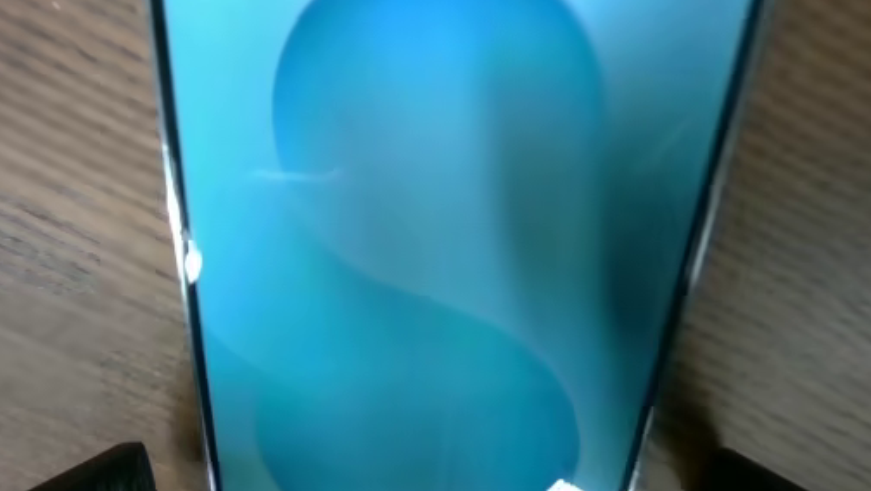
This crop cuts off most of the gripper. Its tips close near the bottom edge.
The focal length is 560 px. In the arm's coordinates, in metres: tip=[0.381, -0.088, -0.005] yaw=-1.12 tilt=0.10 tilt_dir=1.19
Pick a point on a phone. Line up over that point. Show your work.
Phone: at (445, 121)
Spot straight below the gripper: (427, 475)
Error right in the image ≈ 0.001 m
Error up in the image ≈ 0.058 m
Image right, in the arm's axes = (cos(yaw), sin(yaw)) = (cos(-1.12), sin(-1.12)) = (0.436, -0.900)
Image up, in the arm's axes = (-sin(yaw), cos(yaw)) = (0.900, 0.436)
Move = error right × image right + error up × image up = 0.001 × (0.436, -0.900) + 0.058 × (0.900, 0.436) = (0.053, 0.024) m
Goal = tip + move = (0.381, -0.088) + (0.053, 0.024) = (0.434, -0.064) m
Length of the move = √(0.053² + 0.024²) = 0.058 m
Lined up before moving (within 0.02 m)? 0.058 ≥ 0.02, so no
